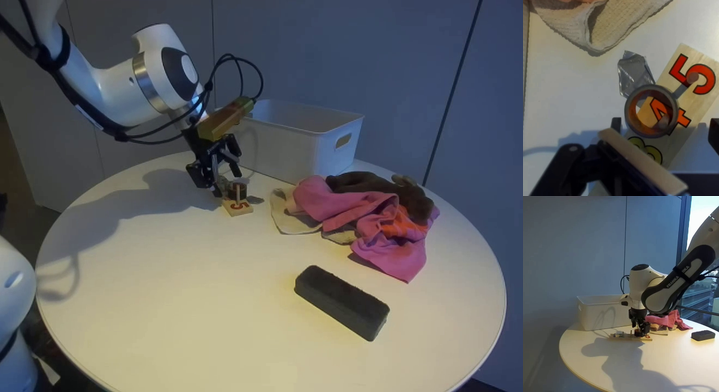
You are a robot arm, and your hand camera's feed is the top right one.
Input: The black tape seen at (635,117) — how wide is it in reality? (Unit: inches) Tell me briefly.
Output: 1.9 inches
